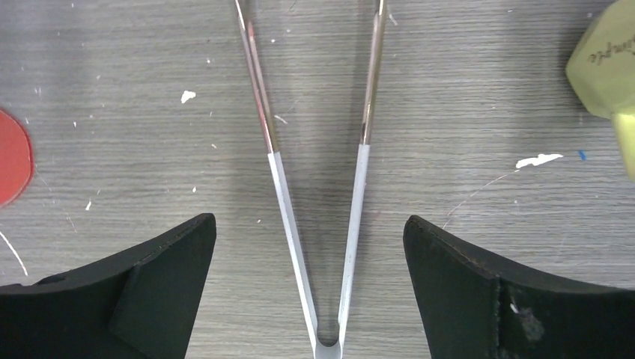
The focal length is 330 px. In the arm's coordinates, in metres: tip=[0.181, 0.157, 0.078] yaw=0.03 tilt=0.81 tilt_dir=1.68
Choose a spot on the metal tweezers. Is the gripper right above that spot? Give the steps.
Metal tweezers: at (359, 179)
Going straight down, the gripper lands at: (317, 203)
Offset right in the image ≈ 0.028 m
Offset up in the image ≈ 0.016 m
Image right, in the arm's axes = (cos(yaw), sin(yaw)) = (cos(0.03), sin(0.03)) = (1.000, 0.030)
Image up, in the arm's axes = (-sin(yaw), cos(yaw)) = (-0.030, 1.000)
Move = offset right × image right + offset up × image up = 0.028 × (1.000, 0.030) + 0.016 × (-0.030, 1.000) = (0.028, 0.017) m
New position = tip + move = (0.181, 0.157) + (0.028, 0.017) = (0.209, 0.174) m
Length of the move = √(0.028² + 0.017²) = 0.033 m
Lined up (within 0.02 m)? 0.033 ≥ 0.02, so no
